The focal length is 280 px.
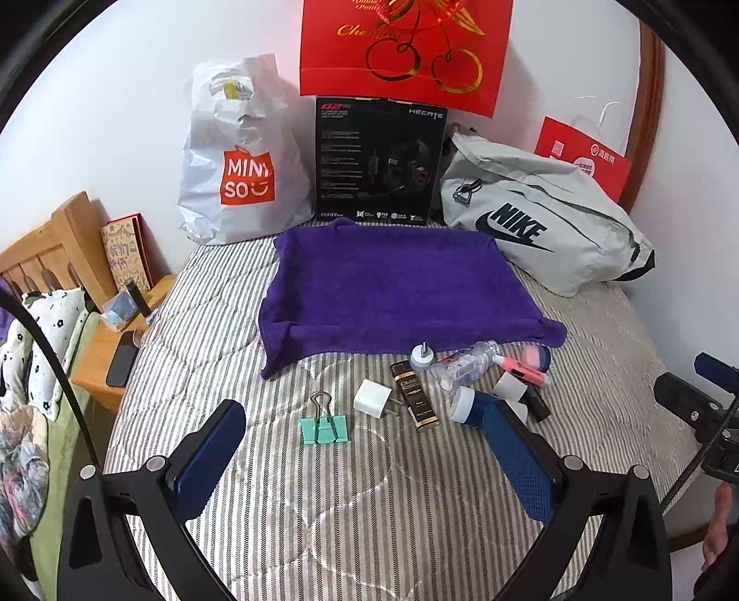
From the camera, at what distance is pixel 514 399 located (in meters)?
0.262

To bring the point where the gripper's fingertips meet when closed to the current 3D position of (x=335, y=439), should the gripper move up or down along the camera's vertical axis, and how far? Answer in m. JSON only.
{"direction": "down", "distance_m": 0.075}

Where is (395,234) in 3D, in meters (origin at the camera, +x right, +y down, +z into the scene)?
(0.048, -0.138, 0.437)

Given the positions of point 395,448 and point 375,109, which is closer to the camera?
point 395,448

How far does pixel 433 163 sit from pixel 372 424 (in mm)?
417

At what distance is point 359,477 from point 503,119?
65.2 centimetres

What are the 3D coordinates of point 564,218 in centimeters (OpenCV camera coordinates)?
(31.7, -16.3, 34.9)

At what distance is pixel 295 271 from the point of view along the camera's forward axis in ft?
1.248

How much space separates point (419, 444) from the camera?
25.1 cm

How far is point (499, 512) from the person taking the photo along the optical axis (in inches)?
7.85

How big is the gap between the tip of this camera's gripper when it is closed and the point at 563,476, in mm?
93

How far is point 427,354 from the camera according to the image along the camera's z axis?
292mm

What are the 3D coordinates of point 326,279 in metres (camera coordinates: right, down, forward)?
(-0.054, -0.059, 0.391)

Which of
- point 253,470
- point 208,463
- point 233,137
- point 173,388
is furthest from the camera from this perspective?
point 233,137

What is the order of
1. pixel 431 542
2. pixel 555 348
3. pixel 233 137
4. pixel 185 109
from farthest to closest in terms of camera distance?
pixel 185 109
pixel 555 348
pixel 233 137
pixel 431 542

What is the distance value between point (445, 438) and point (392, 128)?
44.0 cm

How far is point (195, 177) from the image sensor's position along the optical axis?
35.0 centimetres

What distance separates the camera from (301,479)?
221mm

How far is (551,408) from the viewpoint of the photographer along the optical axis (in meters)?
0.274

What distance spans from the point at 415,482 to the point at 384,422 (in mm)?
68

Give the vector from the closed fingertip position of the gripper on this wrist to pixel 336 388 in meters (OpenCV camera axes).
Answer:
(-0.030, 0.035, 0.158)

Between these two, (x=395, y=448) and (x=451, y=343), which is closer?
(x=395, y=448)

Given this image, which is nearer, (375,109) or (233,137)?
(233,137)

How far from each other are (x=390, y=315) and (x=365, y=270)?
92 millimetres

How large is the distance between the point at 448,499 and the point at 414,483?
3.6cm

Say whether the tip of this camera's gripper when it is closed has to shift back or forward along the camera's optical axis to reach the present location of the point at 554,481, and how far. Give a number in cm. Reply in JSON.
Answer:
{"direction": "back", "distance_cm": 7.4}

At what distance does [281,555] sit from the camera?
0.171 meters
